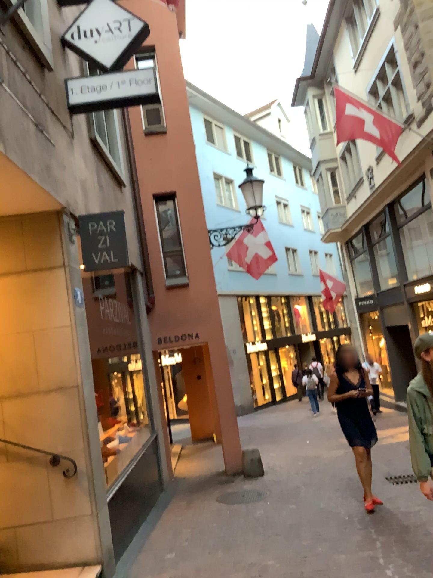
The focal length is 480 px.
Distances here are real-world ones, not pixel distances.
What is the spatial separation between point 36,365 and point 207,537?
2.34 meters

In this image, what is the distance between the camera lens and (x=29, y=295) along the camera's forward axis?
4.02m

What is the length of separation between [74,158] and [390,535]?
430 cm

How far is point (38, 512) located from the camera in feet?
12.5

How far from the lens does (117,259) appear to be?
4207 mm

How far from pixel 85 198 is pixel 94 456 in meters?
2.24

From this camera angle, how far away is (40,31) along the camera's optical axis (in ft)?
13.0

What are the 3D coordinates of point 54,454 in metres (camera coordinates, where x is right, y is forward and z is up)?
(-1.29, 3.87, -1.37)

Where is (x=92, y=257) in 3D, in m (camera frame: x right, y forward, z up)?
(-1.08, 4.23, 0.22)

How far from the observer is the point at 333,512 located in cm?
475

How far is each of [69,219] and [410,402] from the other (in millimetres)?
3028

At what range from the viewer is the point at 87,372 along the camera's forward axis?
408 cm

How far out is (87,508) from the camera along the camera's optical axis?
3820 mm

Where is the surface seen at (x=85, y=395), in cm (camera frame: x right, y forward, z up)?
(-106, 395, -92)

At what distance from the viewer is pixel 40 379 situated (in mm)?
3953

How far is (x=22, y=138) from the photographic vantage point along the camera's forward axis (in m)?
3.23
